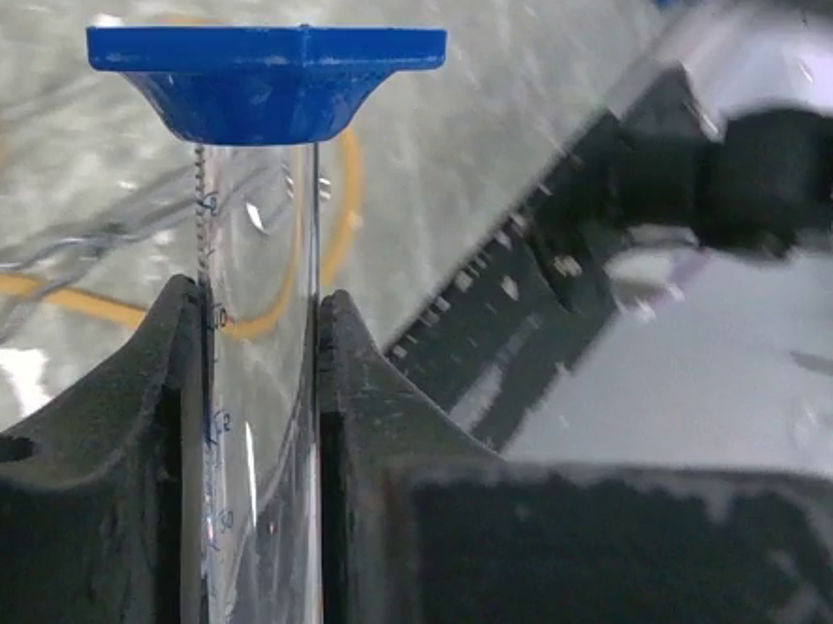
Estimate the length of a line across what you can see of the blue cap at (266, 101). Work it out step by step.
Real size ≈ 1.7 cm
Opposite edges: (266, 27), (266, 145)
Size in pixels = 145 − 27 = 118 px
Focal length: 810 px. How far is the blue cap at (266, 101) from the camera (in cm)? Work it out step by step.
Distance = focal length × real size / size in pixels = 810 × 1.7 / 118 = 11.7 cm
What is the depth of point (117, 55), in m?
0.106
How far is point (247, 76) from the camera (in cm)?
10.8
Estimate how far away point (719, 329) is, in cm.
66.2
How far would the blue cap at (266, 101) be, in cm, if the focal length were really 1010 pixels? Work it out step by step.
Distance = focal length × real size / size in pixels = 1010 × 1.7 / 118 = 14.6 cm
